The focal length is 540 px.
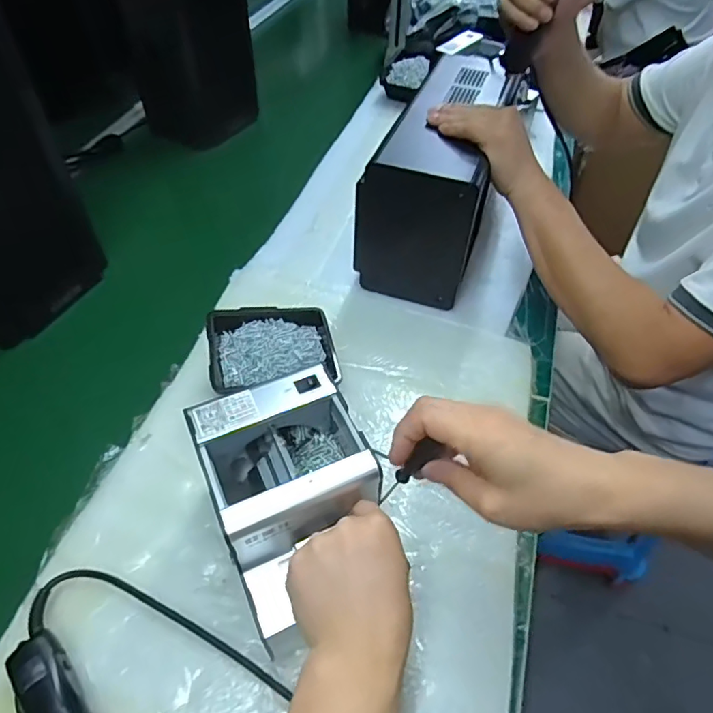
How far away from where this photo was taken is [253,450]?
1.591 ft

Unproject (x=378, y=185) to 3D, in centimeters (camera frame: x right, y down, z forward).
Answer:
(2.6, -20.0, 62.9)

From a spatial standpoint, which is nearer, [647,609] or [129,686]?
[129,686]

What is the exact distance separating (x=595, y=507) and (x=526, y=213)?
1.359ft

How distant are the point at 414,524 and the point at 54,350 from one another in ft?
1.744

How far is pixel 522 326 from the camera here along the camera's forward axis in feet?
2.380

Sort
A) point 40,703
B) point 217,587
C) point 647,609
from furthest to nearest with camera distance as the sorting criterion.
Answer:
1. point 647,609
2. point 217,587
3. point 40,703

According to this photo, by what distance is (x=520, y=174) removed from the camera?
0.622 metres

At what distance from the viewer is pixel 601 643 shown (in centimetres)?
126.6

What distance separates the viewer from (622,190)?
1.074 m

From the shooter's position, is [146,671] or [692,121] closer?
[146,671]

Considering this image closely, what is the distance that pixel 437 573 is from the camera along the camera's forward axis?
509 mm

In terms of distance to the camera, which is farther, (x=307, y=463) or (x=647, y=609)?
(x=647, y=609)

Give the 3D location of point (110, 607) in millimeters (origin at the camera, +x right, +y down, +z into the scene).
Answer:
(-212, 216, 465)

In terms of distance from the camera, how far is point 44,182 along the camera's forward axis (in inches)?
24.83

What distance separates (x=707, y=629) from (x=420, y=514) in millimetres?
1016

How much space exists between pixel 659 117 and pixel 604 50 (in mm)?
1256

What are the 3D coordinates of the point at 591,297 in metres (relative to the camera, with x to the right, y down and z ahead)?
(0.256, -0.064, 0.588)

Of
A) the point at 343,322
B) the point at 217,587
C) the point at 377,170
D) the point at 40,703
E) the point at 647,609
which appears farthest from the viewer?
the point at 647,609

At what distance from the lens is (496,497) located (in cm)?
32.7

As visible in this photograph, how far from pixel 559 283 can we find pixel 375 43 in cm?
112.7

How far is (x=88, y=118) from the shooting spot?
119.0 centimetres

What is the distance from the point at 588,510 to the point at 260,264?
23.43 inches
